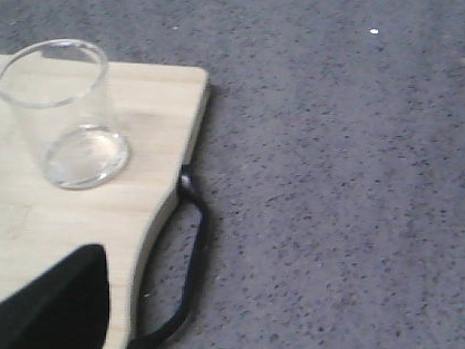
Q1. Should the TCP slide left or right to align with the black loop handle at x=177, y=267? Use a full sentence.
A1. Measured against the claw, the black loop handle at x=177, y=267 lies left.

Q2. In gripper-forward terms, how far away is the black loop handle at x=177, y=267 from the tips? Use a full sentence.
A2. Projected onto the approach axis, the distance from the fingertips to the black loop handle at x=177, y=267 comes to 131 mm.

